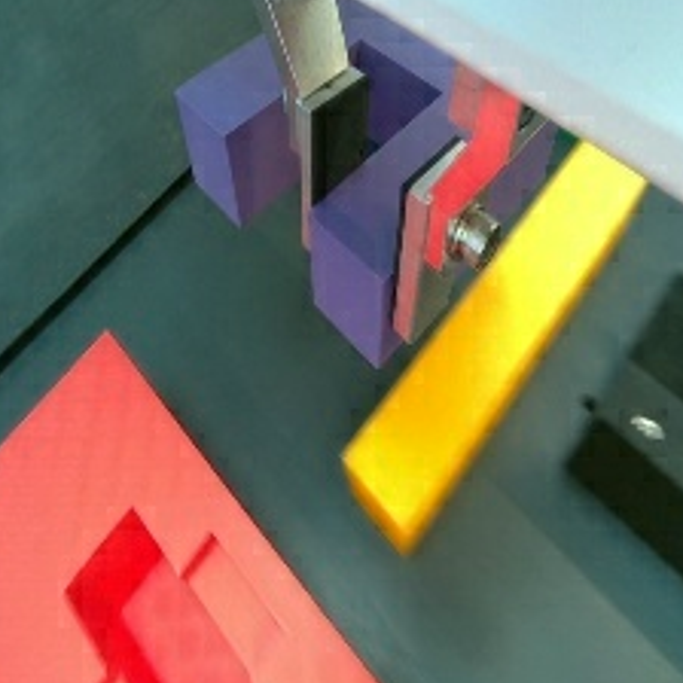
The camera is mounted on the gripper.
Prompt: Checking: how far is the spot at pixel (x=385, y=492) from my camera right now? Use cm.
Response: around 20.2 centimeters

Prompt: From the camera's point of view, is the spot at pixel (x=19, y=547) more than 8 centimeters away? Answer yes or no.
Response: yes

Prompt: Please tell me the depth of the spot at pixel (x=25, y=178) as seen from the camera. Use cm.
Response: around 28.4 centimeters

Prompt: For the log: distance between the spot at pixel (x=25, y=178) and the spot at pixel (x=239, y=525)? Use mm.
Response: around 219 millimeters

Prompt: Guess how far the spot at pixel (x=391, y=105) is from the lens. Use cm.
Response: around 20.3 centimeters

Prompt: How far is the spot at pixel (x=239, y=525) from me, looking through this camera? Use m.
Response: around 0.185 meters

